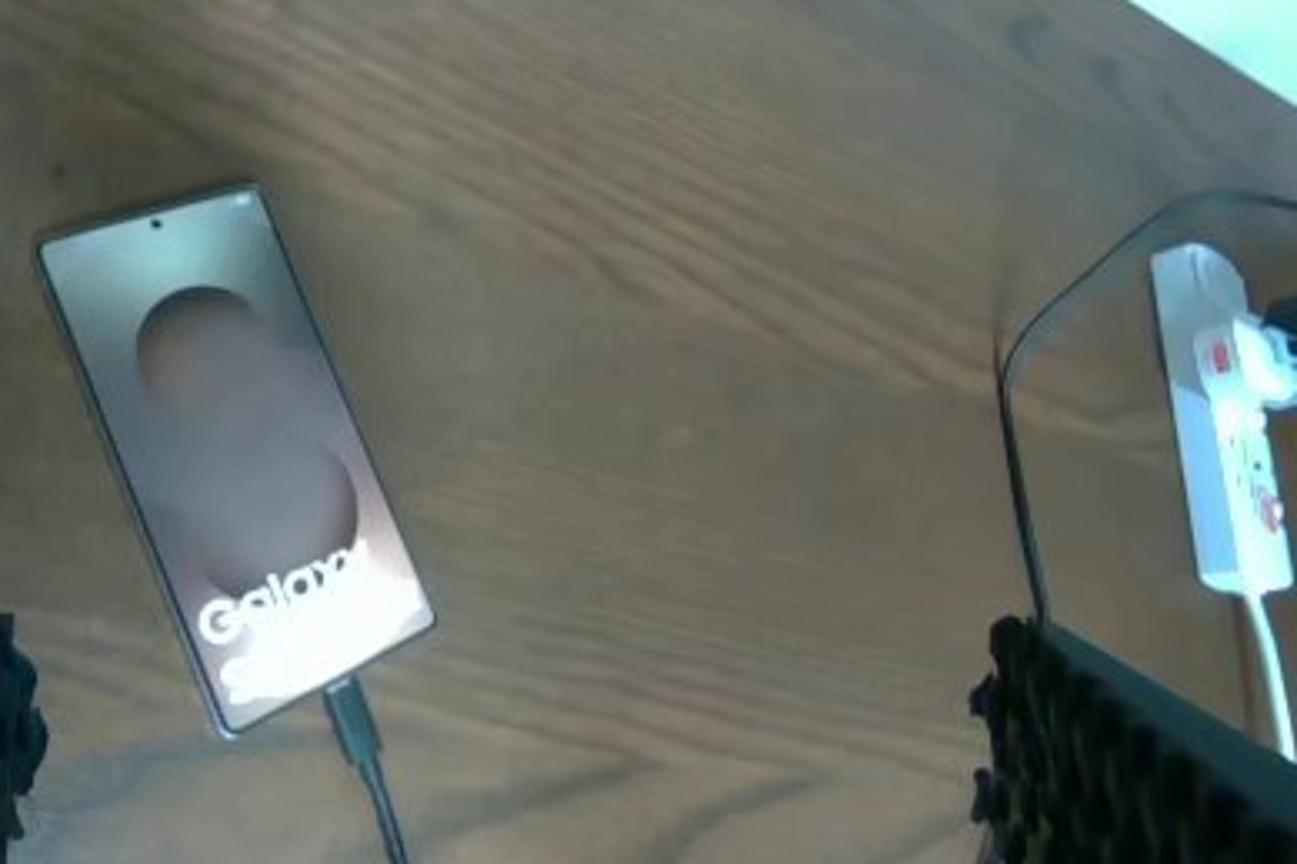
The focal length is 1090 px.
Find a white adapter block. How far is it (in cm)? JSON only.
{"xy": [1238, 375], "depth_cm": 59.7}
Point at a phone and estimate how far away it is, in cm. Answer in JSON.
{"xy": [251, 488], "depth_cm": 34.1}
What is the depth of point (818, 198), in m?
0.533
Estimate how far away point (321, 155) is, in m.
0.400
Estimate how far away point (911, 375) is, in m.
0.528
